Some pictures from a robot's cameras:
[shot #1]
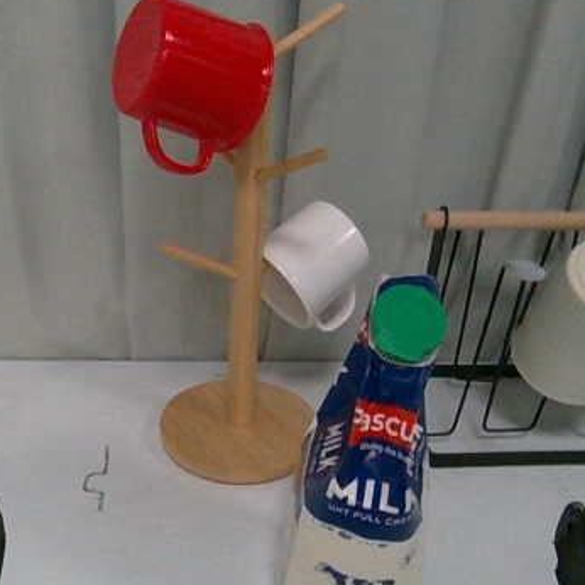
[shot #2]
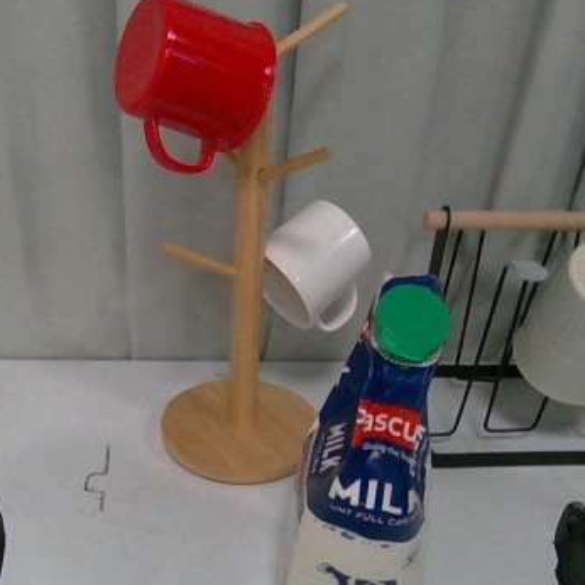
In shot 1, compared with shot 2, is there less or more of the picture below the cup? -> less
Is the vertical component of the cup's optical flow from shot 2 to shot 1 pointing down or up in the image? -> down
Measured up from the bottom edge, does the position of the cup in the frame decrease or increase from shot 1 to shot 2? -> increase
